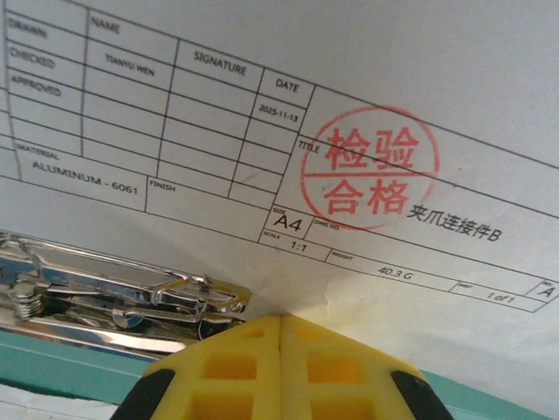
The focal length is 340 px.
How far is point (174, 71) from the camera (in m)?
0.058
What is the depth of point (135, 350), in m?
0.097
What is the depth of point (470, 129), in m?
0.061
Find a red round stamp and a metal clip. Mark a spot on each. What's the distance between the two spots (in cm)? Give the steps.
Red round stamp: pixel (373, 166), depth ≈ 6.6 cm
Metal clip: pixel (71, 295), depth ≈ 8.9 cm
Difference in the image plane ≈ 7.8 cm
Depth difference = 8.9 - 6.6 = 2.3 cm
Distance = √(difference in the image plane² + depth difference²) = √(7.8² + 2.3²) = 8.1 cm
